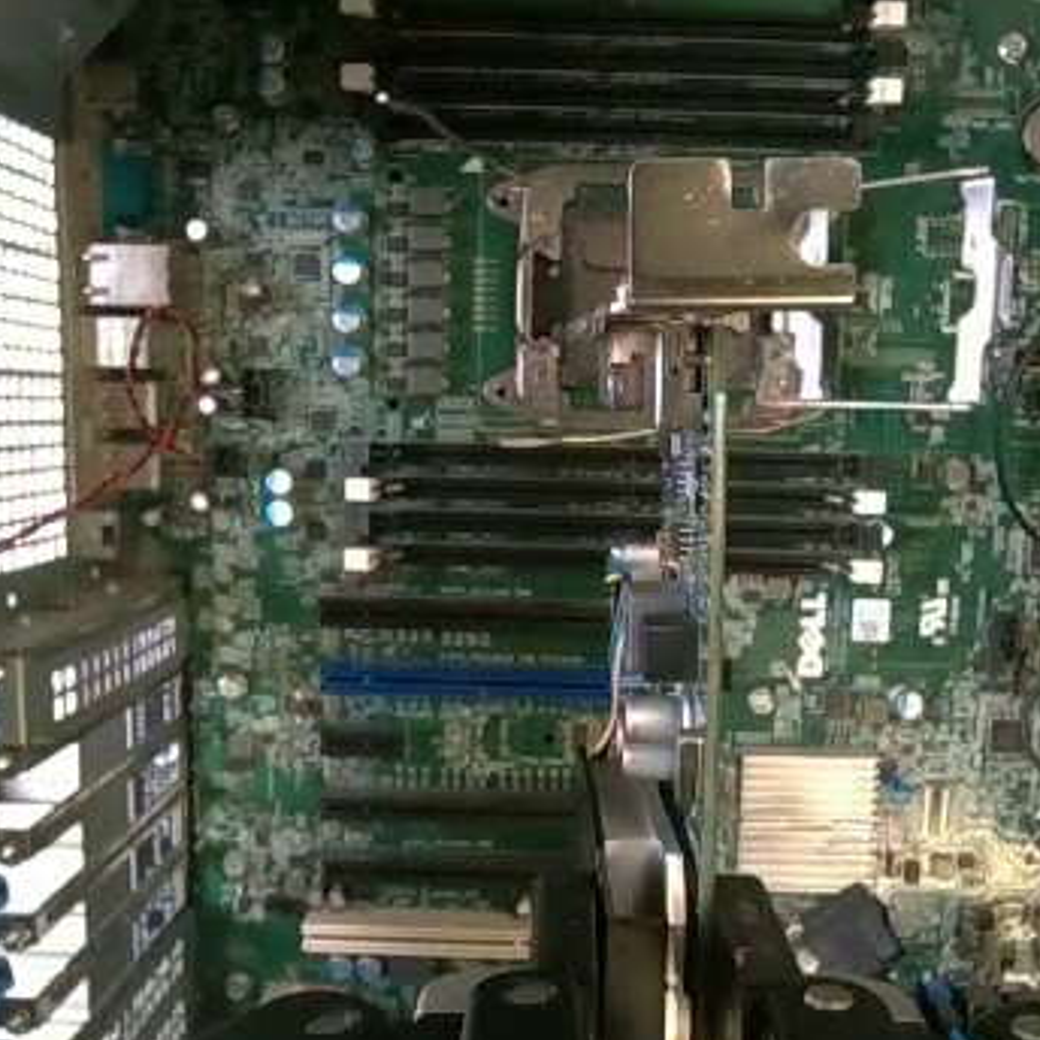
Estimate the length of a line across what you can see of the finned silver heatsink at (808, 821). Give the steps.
Real span ≈ 4.3 cm
Edge pixels: (740, 819), (879, 824)
Apparent span = sqrt((879 - 740)^2 + (824 - 819)^2) = 139 px
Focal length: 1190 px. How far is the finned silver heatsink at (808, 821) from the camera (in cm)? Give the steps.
Depth = focal length * real span / apparent span = 1190 * 4.3 / 139 = 36.8 cm
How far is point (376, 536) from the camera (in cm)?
35.5
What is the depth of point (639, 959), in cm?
13.7
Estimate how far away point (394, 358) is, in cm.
35.5
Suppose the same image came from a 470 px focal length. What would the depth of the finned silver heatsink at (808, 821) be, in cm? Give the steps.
Depth = focal length * real span / apparent span = 470 * 4.3 / 139 = 14.5 cm
